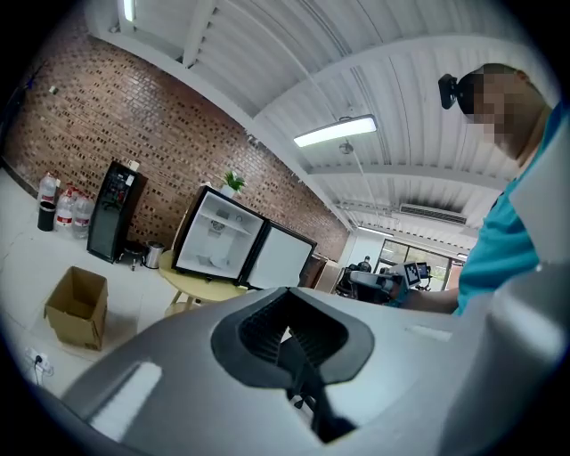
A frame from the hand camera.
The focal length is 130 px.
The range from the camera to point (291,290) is 97mm.
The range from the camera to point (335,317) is 63mm.
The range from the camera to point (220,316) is 61mm.
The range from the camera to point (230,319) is 61mm.
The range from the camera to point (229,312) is 66mm.
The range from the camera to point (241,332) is 58mm.
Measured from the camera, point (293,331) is 92mm away.
